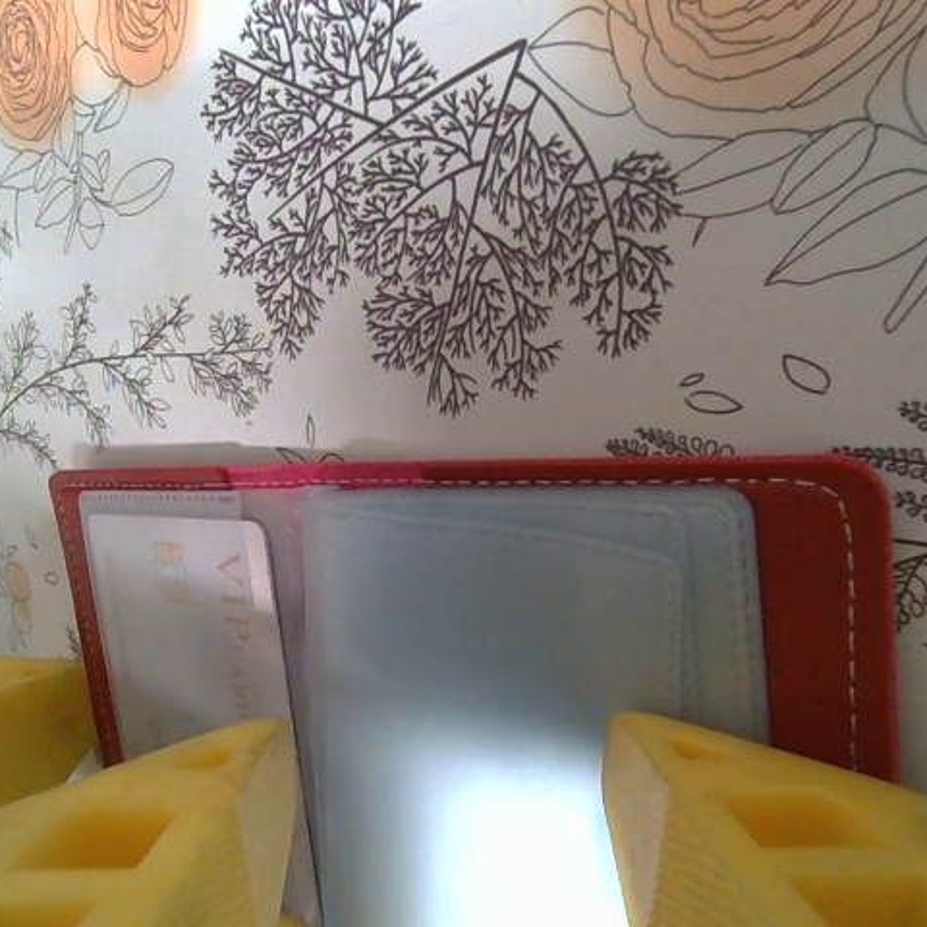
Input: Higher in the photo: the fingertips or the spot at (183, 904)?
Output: The fingertips
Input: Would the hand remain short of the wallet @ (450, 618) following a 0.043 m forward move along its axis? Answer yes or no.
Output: No
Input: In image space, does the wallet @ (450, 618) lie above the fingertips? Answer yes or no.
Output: Yes
